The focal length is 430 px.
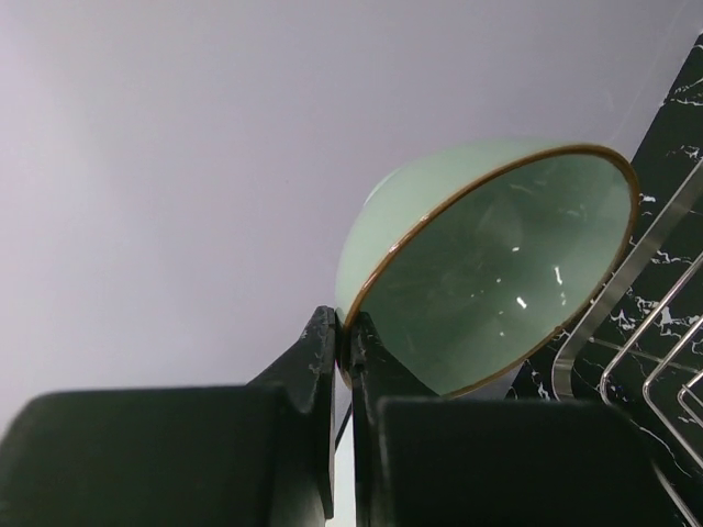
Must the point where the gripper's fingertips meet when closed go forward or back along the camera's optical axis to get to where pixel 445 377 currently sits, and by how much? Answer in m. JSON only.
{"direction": "forward", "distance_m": 0.032}

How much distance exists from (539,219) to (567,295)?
0.03m

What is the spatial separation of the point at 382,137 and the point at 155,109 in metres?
0.17

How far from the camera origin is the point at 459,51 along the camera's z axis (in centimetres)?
32.3

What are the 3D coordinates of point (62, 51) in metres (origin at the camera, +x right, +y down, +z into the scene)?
(-0.191, -0.142, 0.278)

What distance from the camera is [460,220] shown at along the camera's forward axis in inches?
6.66

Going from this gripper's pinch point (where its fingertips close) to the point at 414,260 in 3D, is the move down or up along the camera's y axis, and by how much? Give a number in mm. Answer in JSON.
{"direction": "up", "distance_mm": 22}

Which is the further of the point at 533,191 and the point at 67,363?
the point at 67,363

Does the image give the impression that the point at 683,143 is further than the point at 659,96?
No

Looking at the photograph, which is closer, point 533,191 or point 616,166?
point 616,166

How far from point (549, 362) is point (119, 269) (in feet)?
1.33

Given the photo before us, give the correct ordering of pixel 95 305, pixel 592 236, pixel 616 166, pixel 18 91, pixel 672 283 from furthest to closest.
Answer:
pixel 95 305
pixel 672 283
pixel 18 91
pixel 592 236
pixel 616 166

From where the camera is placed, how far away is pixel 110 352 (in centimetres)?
37.4

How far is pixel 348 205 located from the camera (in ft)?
1.17

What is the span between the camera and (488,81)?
13.24 inches

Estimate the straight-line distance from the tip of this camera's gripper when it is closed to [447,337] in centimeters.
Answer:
5.7

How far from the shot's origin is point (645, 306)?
0.34 meters

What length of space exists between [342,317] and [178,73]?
0.25 meters

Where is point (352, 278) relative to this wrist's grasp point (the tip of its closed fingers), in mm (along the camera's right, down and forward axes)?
(2, -16, -20)

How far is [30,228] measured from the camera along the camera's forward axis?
1.048 feet

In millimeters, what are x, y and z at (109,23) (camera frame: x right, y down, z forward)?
(-160, -160, 277)

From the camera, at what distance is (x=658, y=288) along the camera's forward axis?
1.093 ft

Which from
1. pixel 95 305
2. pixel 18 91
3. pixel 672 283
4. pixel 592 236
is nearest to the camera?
pixel 592 236

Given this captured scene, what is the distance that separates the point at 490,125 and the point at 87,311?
0.37 meters

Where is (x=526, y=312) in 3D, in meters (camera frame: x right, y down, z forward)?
(0.074, 0.019, 0.181)

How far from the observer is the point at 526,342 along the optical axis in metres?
0.18

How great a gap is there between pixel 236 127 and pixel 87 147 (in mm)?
106
